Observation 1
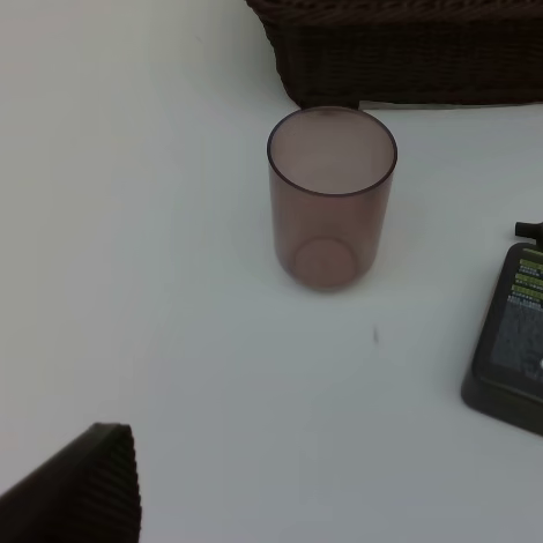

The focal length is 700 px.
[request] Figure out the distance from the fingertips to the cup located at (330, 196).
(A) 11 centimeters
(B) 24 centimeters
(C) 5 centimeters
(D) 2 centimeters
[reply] (B)
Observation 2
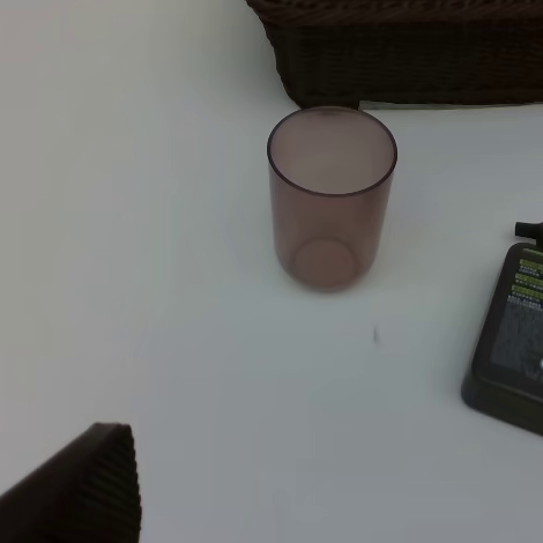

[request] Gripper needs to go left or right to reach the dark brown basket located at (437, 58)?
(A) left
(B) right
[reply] (B)
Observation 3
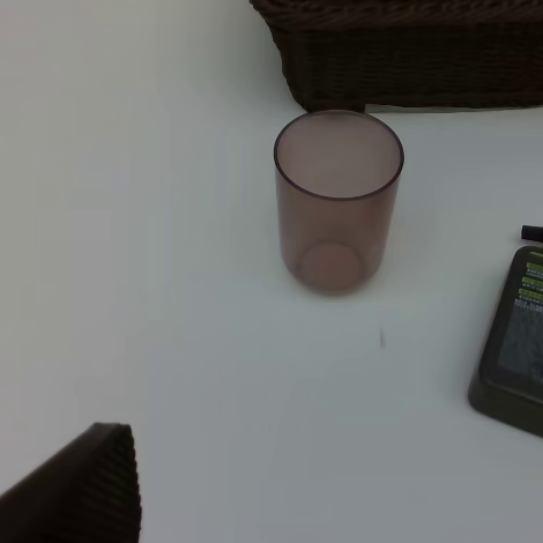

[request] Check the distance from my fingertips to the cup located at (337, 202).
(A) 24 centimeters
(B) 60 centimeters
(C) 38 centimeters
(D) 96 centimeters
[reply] (A)
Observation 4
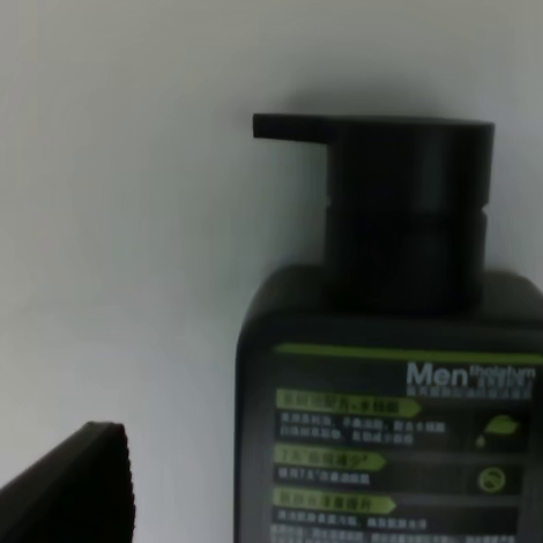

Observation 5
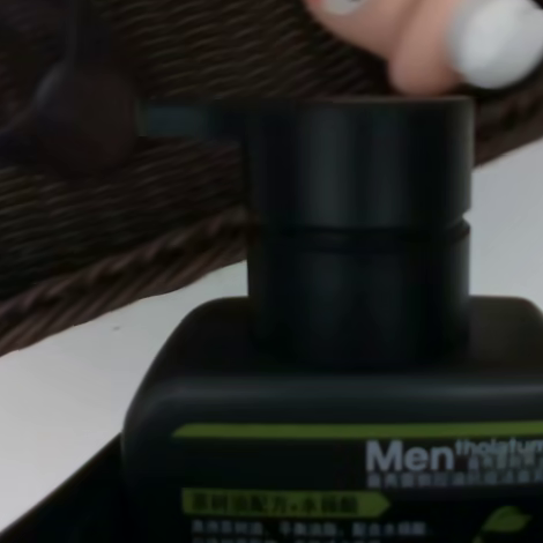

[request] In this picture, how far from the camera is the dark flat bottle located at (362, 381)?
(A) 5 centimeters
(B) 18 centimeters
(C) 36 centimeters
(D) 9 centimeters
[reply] (D)
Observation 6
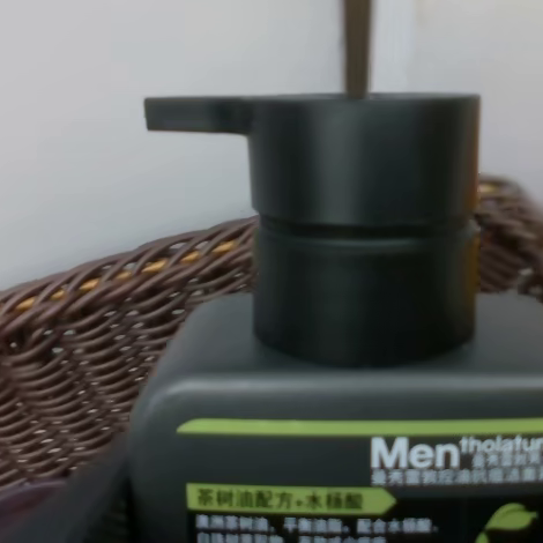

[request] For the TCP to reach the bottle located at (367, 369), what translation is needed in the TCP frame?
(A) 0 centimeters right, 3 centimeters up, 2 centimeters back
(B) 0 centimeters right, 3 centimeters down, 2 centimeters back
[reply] (A)
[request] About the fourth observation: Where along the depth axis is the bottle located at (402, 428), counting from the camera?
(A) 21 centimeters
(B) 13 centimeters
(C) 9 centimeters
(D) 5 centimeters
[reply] (B)
